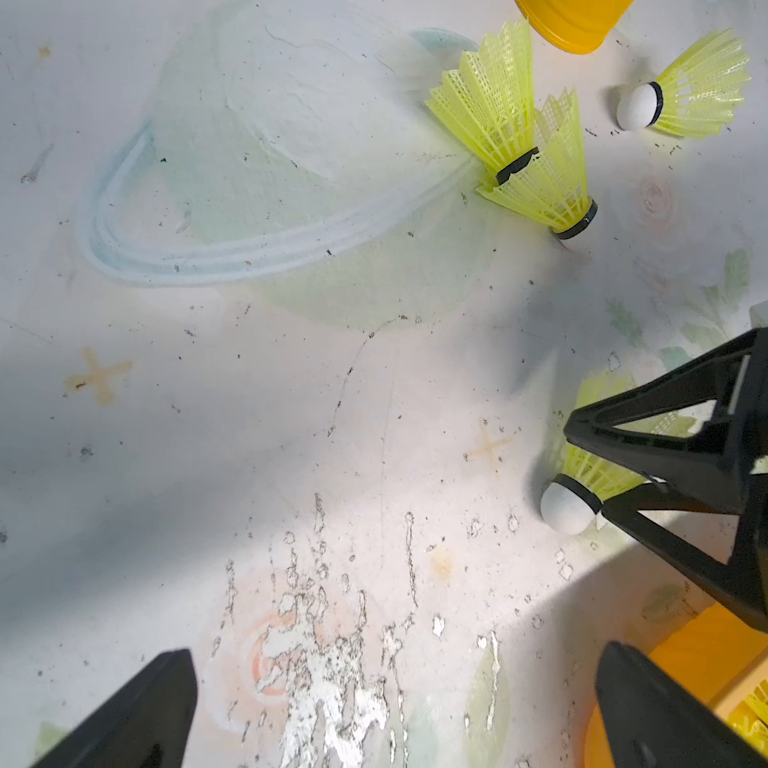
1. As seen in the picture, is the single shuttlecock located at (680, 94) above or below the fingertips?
The single shuttlecock located at (680, 94) appears above the fingertips in the picture.
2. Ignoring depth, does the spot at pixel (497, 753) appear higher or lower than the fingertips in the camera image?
In the camera image, the spot at pixel (497, 753) appears lower than the fingertips.
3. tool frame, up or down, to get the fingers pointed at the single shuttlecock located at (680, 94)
To aim directly at the single shuttlecock located at (680, 94), the end effector must shift, in its own frame, up.
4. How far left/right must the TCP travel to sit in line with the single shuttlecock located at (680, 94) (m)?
For the single shuttlecock located at (680, 94): 0.203 metres right.
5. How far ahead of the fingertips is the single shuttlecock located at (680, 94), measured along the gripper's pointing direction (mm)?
306 millimetres ahead.
